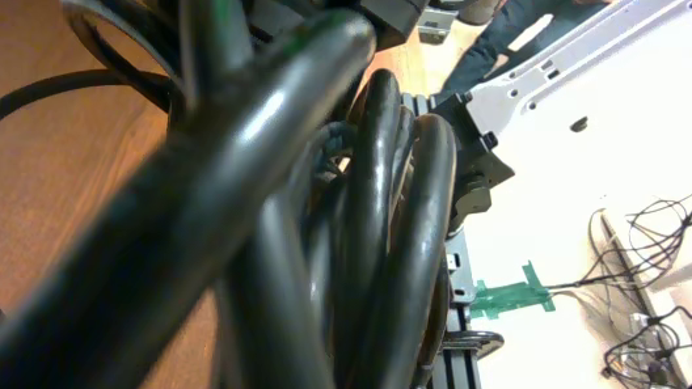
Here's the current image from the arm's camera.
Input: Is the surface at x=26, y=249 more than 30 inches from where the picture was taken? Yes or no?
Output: no
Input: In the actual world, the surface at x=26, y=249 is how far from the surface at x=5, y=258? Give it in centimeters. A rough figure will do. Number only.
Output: 2
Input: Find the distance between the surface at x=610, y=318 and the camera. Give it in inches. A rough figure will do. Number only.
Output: 57
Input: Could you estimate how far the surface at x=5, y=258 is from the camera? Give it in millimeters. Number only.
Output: 389
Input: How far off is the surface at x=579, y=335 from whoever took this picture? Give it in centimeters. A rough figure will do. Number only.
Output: 139
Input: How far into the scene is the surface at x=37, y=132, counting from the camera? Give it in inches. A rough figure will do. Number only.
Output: 19
